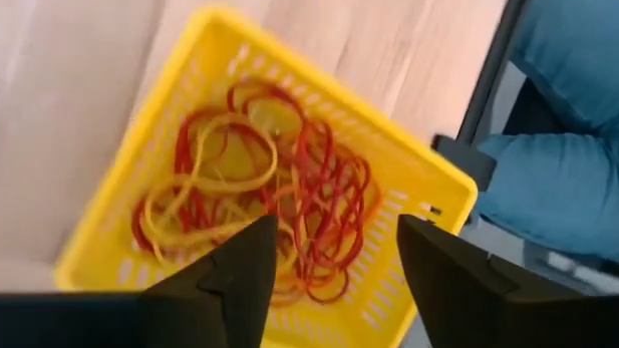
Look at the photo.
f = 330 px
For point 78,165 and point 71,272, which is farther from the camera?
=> Point 78,165, by depth.
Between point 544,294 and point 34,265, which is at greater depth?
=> It's point 34,265.
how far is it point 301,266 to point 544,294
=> 14.2 centimetres or so.
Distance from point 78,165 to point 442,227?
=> Best guess: 18.1 centimetres.
